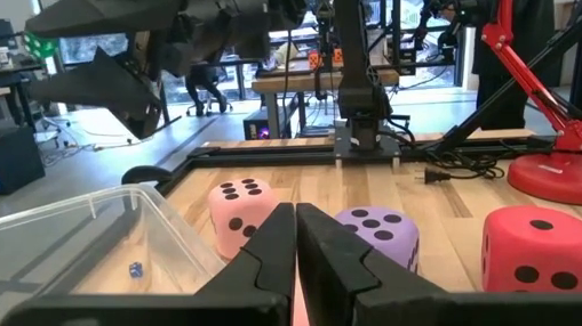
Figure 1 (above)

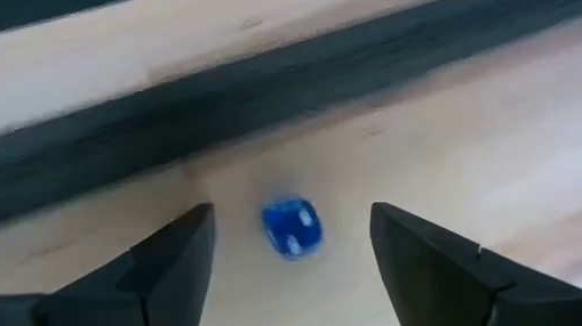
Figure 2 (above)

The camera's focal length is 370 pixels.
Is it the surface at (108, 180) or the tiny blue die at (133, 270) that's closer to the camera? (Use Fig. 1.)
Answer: It's the tiny blue die at (133, 270).
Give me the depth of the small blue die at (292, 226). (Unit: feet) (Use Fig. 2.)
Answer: I'd say 0.4 feet.
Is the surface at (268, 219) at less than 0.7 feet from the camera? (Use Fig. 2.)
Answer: Yes.
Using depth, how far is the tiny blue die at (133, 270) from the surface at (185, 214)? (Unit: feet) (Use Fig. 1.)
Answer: About 0.5 feet apart.
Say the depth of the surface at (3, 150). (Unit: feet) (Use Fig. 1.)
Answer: The surface at (3, 150) sits about 9.9 feet away.
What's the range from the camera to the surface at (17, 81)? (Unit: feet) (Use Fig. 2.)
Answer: I'd estimate 0.3 feet.
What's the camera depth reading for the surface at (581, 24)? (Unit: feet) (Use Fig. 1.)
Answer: Looks like 2.0 feet.
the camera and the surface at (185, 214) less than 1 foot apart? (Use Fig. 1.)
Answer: No.
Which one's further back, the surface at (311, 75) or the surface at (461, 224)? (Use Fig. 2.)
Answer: Farther: the surface at (461, 224)
